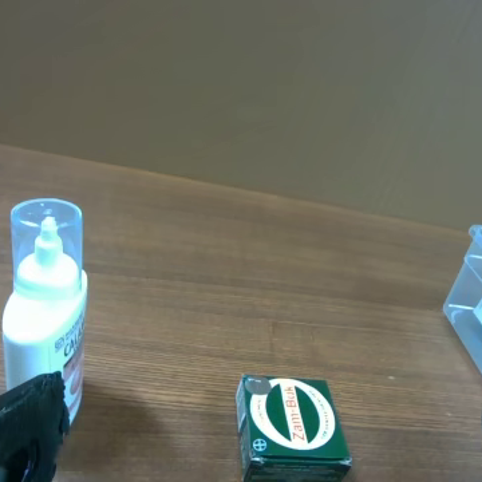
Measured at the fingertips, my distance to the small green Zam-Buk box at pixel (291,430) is 18.2cm.
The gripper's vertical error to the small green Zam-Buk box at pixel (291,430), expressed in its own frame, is 14.3cm down.
